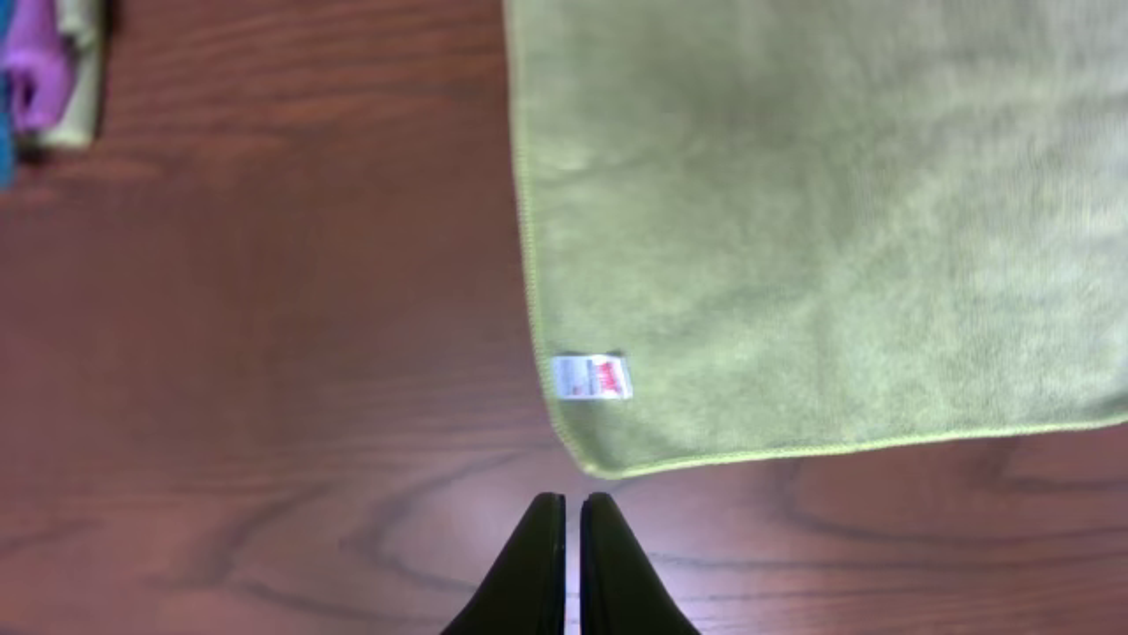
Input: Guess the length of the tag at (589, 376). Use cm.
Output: Around 3.6 centimeters.
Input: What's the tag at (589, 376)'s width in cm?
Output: Around 2.2 centimeters.
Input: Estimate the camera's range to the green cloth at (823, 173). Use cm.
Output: Around 26.8 centimeters.
